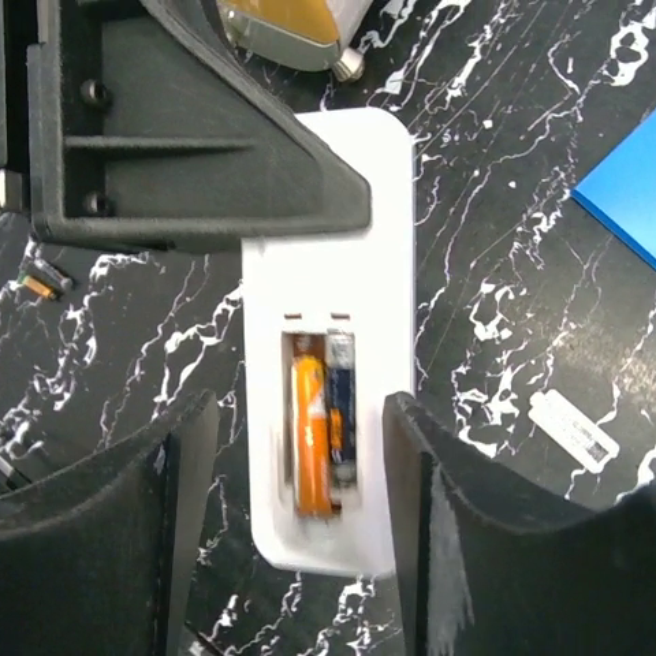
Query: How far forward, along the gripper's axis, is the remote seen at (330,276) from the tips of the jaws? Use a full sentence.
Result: The axial distance from the jaws to the remote seen at (330,276) is 32mm.
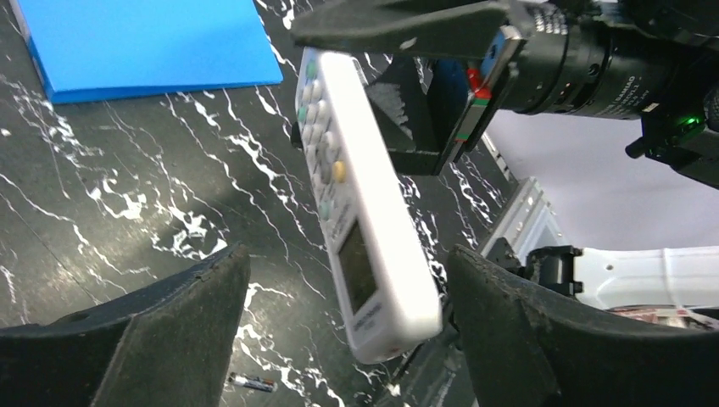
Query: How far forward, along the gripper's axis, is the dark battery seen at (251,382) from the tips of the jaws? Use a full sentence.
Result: The axial distance from the jaws to the dark battery seen at (251,382) is 8mm.
